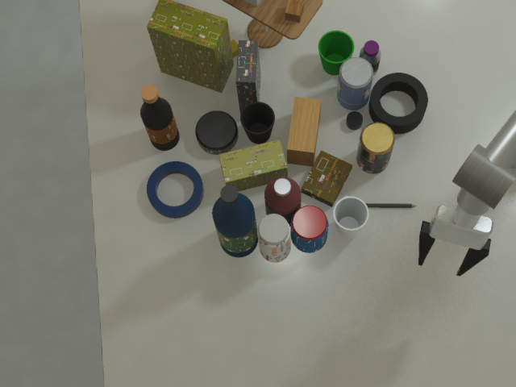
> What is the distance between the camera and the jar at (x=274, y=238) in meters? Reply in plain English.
1.78 meters from the camera.
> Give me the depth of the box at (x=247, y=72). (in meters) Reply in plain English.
Close to 1.85 meters.
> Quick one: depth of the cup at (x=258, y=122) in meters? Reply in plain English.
About 1.99 meters from the camera.
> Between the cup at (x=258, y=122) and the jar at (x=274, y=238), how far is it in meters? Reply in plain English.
The distance is about 0.32 meters.
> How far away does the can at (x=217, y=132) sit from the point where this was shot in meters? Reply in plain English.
I'd say 1.96 meters.
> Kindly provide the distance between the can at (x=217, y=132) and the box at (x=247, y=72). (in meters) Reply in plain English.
approx 0.16 meters
